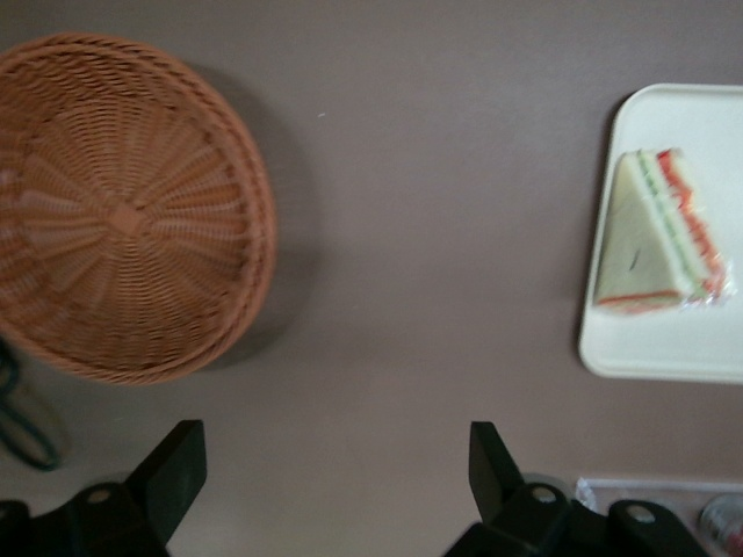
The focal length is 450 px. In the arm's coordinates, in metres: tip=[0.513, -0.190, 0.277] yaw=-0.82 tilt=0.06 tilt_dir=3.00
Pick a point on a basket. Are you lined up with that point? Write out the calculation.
Basket: at (137, 217)
Going straight down, the gripper lands at: (374, 279)
Error right in the picture ≈ -0.219 m
Error up in the picture ≈ 0.063 m
Picture right, in the arm's axes = (cos(yaw), sin(yaw)) = (cos(-0.82), sin(-0.82)) = (0.682, -0.731)
Picture up, in the arm's axes = (-sin(yaw), cos(yaw)) = (0.731, 0.682)
Move = error right * picture right + error up * picture up = -0.219 * (0.682, -0.731) + 0.063 * (0.731, 0.682) = (-0.103, 0.203) m
New position = tip + move = (0.513, -0.190) + (-0.103, 0.203) = (0.410, 0.013) m
Length of the move = sqrt((-0.103)^2 + 0.203^2) = 0.228 m
Lined up (within 0.02 m)? 0.228 >= 0.02, so no
